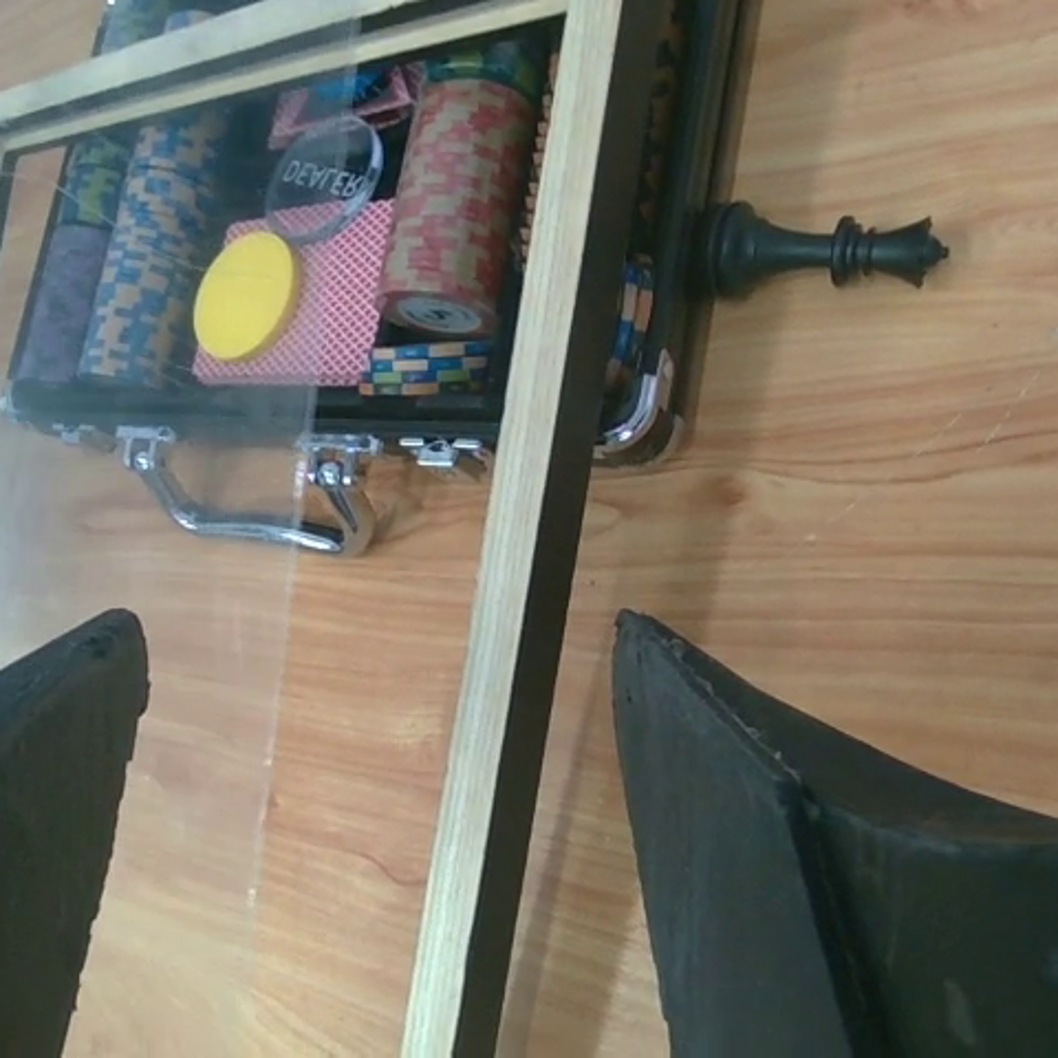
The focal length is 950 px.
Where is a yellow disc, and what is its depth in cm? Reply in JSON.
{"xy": [241, 307], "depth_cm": 34.6}
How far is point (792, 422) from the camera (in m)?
0.247
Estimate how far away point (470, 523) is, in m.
0.298
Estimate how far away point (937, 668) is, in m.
0.216
